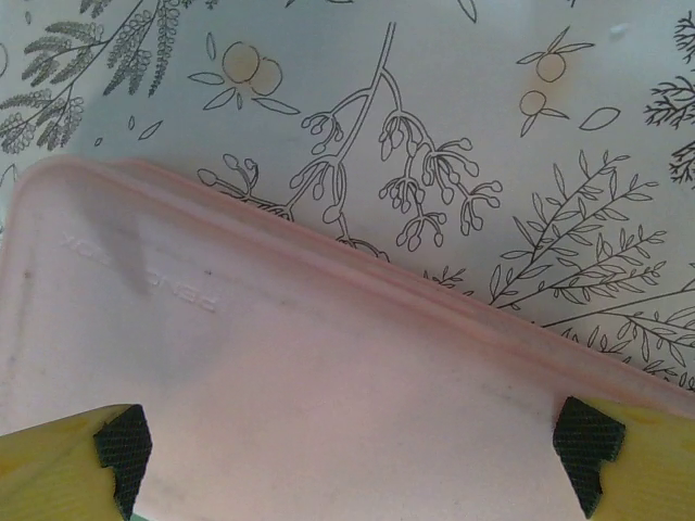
### What's the camera depth reading for the spot at [616, 364]?
11.3 centimetres

### How far are the spot at [490, 117] and the spot at [98, 365] from each other?
12.2 centimetres

### Depth of the flat pink case @ [327, 380] from the viewer?
10.7 centimetres

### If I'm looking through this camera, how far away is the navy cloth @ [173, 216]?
There isn't a navy cloth in this view.

